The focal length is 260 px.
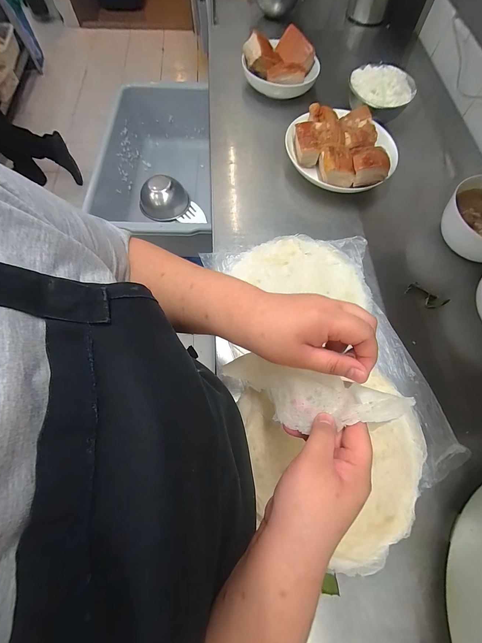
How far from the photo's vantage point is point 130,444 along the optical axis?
169mm

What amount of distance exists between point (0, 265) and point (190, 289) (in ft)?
0.49

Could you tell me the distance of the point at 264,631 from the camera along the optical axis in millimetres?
150

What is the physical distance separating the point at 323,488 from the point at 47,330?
0.671 ft

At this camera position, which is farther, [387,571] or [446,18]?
[446,18]

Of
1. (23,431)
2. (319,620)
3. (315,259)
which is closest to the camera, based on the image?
(23,431)

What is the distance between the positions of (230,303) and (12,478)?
0.18 meters

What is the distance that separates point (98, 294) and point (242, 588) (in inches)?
8.93

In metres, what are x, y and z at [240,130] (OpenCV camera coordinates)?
(0.001, -0.502, 0.733)

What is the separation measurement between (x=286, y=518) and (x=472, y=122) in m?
1.02

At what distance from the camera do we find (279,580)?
0.516ft

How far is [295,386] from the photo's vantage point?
10.21 inches

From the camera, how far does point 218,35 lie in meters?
0.91

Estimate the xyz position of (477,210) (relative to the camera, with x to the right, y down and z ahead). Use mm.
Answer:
(485, -223, 524)

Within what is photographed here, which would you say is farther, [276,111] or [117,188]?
[117,188]

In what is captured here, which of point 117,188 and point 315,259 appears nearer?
point 315,259

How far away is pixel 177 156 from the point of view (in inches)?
40.42

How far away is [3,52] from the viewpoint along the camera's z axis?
179.5 centimetres

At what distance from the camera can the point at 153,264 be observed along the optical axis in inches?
12.14

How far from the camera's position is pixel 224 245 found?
22.24 inches

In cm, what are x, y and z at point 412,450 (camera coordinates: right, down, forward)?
(25.1, 19.0, 35.4)

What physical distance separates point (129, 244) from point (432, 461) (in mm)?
518

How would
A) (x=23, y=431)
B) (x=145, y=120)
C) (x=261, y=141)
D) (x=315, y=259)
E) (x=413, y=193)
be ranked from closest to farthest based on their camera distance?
(x=23, y=431) < (x=315, y=259) < (x=261, y=141) < (x=413, y=193) < (x=145, y=120)
